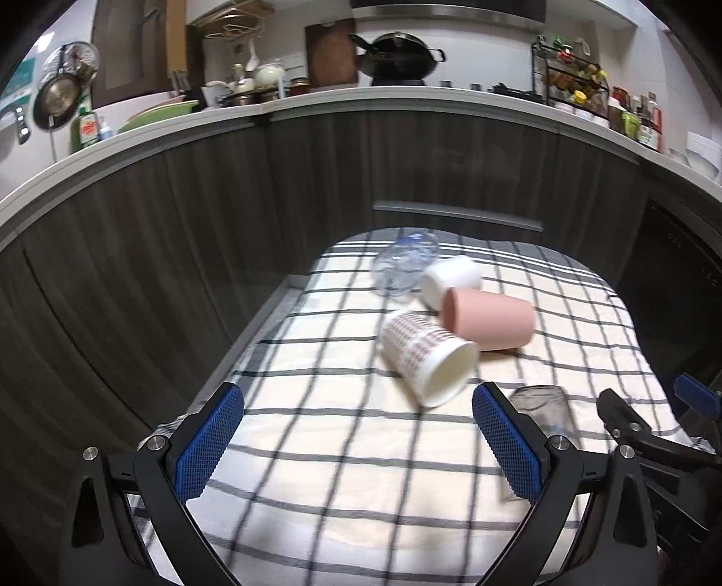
A straight line from the patterned paper cup @ (x=434, y=361) to the black-and-white checked cloth @ (x=337, y=483) would be 13 cm long.
In reality, the patterned paper cup @ (x=434, y=361) is 6 cm wide.
The camera sees the pink cup @ (x=500, y=322) at a depth of 27 cm.
